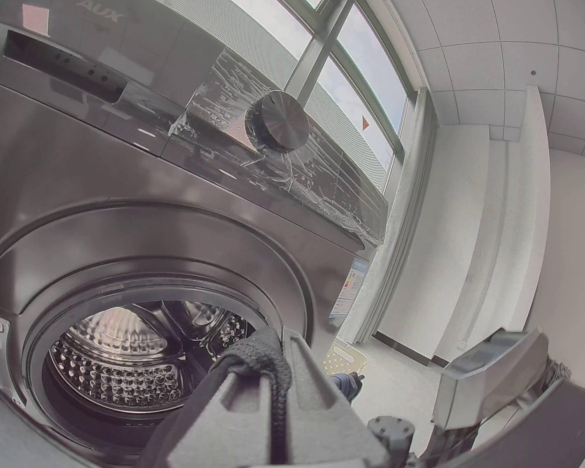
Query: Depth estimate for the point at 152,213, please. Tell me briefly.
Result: It's about 14 centimetres away.
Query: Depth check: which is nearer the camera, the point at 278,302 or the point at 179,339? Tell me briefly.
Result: The point at 278,302 is nearer.
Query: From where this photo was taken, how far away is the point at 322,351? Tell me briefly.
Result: Somewhere near 36 centimetres.
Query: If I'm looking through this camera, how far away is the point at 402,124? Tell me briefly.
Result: It's roughly 202 centimetres from the lens.
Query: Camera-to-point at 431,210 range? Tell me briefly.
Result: Around 216 centimetres.
